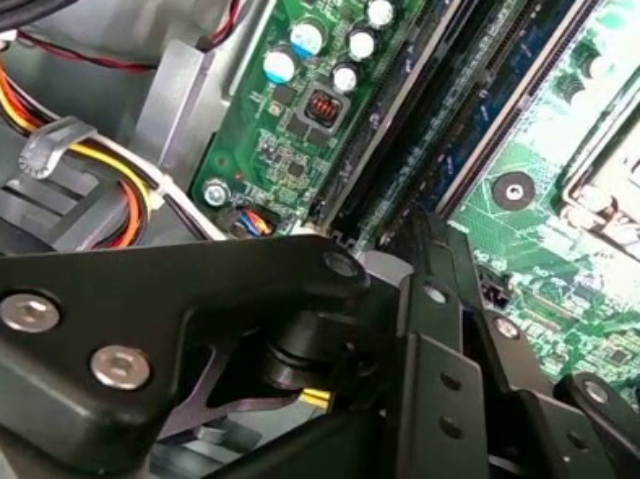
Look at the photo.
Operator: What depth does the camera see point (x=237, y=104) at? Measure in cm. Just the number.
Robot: 18.1
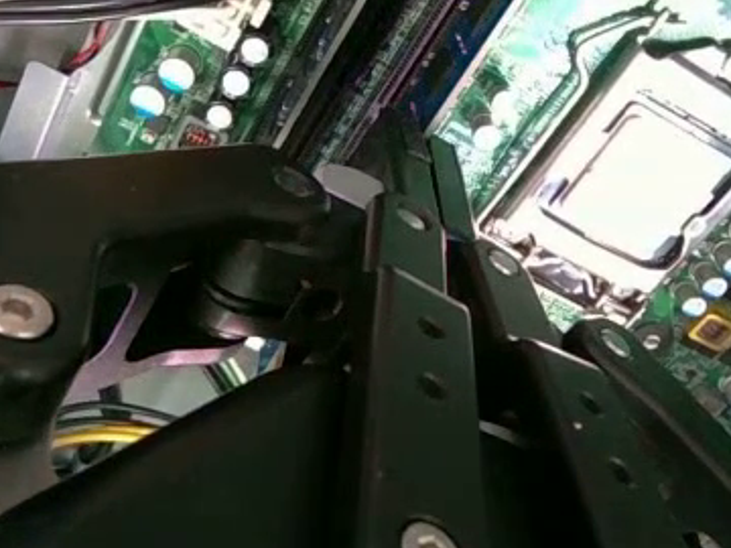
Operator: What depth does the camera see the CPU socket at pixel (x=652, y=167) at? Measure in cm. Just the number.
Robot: 18.9
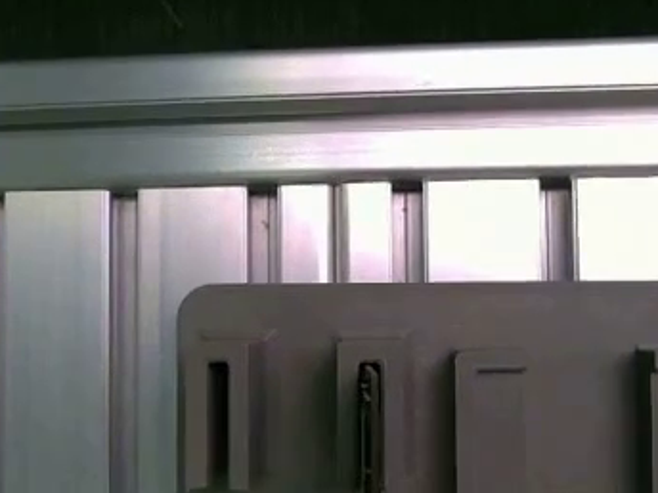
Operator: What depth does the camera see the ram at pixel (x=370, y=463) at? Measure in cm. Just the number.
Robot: 16.4
